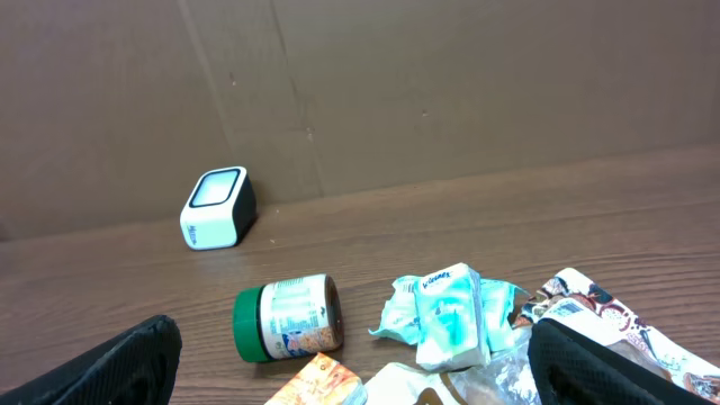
Q: Distance of the jar from the gripper fingertips? Tell me briefly.
A: approx 222 millimetres
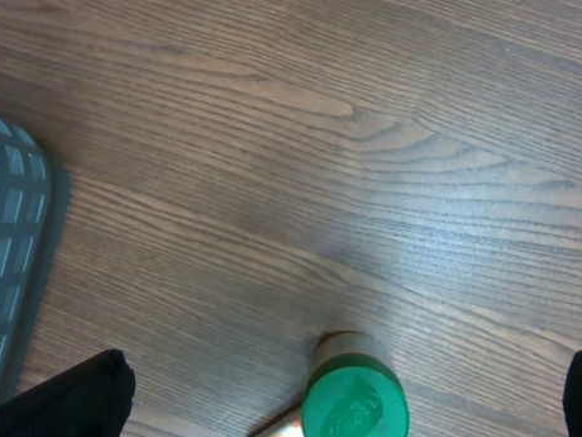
Q: Distance of the green-capped bottle at pixel 356,412 from the gripper fingertips? Tell me briefly.
A: approx 166 millimetres
